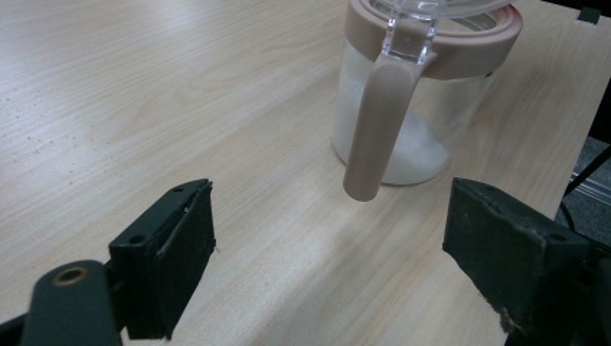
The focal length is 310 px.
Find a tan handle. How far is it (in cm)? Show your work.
Pixel: (395, 74)
Edge pixels: (359, 113), (397, 129)
Size in the image = √((397 − 359)² + (129 − 113)²) = 41 px
Actual size ≈ 1.6 cm
Depth = focal length × actual size / size in the image = 310 × 1.6 / 41 = 12.1 cm
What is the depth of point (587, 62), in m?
0.302
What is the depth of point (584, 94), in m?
0.266
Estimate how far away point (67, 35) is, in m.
0.298
